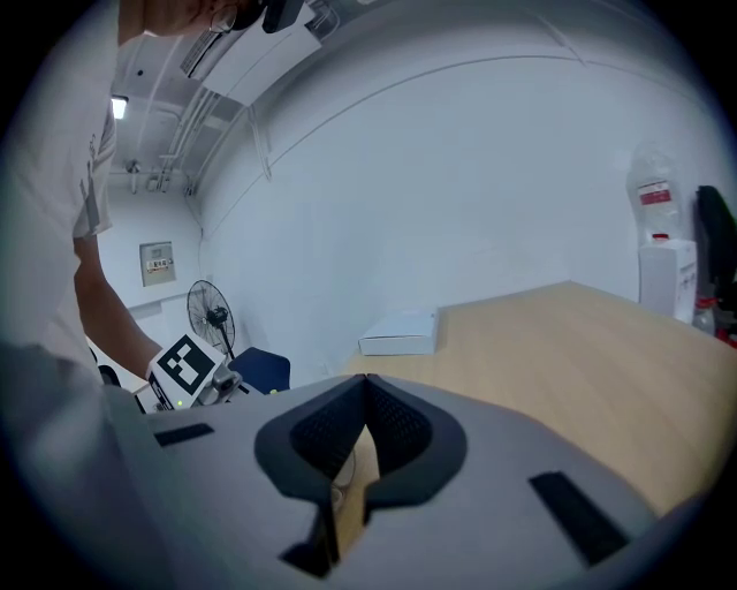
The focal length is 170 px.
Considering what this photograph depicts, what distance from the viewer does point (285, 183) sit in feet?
3.667

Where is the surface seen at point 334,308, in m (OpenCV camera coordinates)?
(-0.235, 0.116, 1.138)

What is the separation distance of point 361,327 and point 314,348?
0.482 meters

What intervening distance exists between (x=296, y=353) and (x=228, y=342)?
80.0 centimetres

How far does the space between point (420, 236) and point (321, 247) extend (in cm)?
61.9

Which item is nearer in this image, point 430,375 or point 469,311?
point 430,375

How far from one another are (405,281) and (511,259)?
1.775ft

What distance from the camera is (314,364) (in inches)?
52.67

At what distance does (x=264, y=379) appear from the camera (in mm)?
716

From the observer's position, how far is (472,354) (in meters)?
0.399

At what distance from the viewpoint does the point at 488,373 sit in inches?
12.08

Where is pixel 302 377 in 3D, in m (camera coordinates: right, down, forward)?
(-0.623, 0.797, 1.451)

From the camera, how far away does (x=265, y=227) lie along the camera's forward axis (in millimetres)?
1273

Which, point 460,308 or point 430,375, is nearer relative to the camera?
point 430,375

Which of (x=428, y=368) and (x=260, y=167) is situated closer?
(x=428, y=368)

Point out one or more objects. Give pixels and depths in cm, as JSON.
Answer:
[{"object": "flat white box", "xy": [399, 333], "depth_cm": 52.5}]

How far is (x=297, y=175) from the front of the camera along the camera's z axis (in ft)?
3.486

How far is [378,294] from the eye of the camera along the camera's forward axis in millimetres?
994
